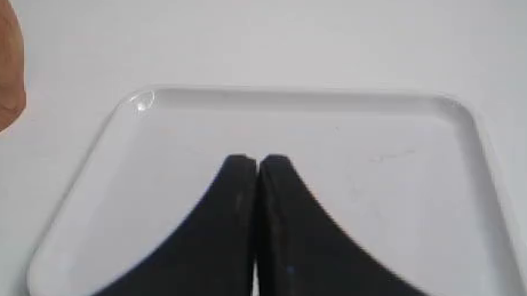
(1) Are my fingertips within 0.64 m of the tray at 433,194?
Solution: yes
